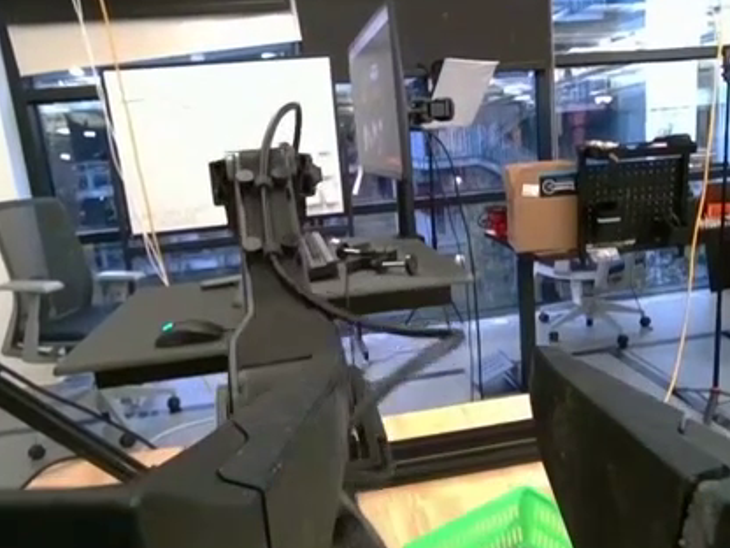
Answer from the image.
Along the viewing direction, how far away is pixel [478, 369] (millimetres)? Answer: 3061mm.
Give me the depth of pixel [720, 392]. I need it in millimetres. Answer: 2492mm.
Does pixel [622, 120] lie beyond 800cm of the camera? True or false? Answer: False.
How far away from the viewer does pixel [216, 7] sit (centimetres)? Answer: 322.8cm.
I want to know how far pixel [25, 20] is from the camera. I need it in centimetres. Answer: 325.4cm.
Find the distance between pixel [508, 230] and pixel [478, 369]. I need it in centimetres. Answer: 90.0cm.
